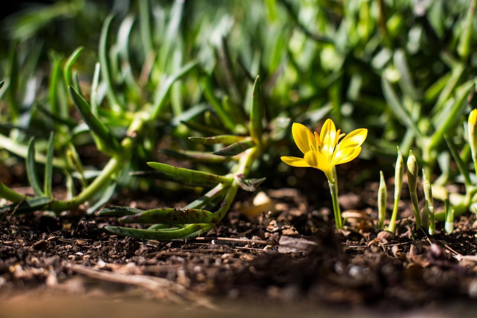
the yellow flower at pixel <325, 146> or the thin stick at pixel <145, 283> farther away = The yellow flower.
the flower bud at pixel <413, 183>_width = 5 millimetres.
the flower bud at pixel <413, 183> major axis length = 39 millimetres.
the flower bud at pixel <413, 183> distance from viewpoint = 339 millimetres.
